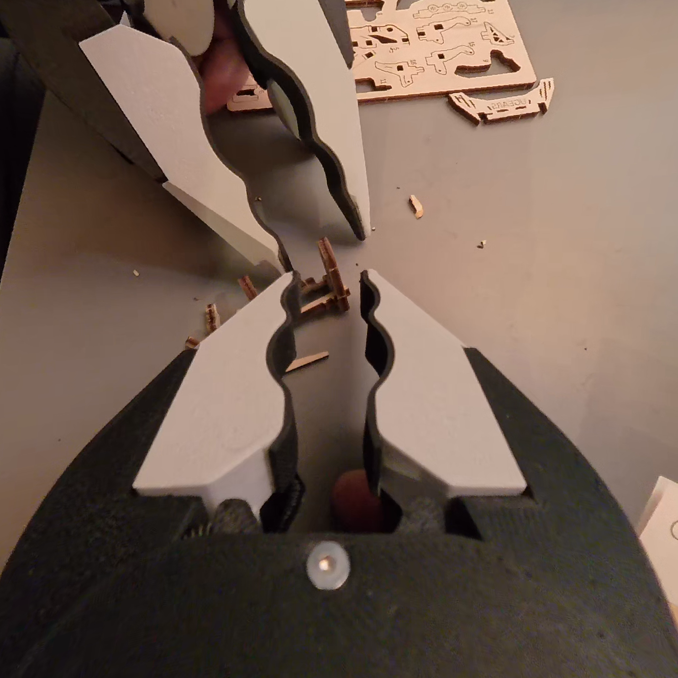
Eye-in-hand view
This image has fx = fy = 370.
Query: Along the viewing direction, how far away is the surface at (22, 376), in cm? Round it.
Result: I'd estimate 15 cm.
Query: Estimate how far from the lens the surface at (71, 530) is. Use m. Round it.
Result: Estimated at 0.06 m.
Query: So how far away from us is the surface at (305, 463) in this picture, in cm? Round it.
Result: That's 15 cm.
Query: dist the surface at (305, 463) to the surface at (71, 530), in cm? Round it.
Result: The distance is about 9 cm.
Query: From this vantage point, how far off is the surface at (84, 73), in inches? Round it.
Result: Roughly 4 in.
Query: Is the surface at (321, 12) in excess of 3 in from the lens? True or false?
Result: true
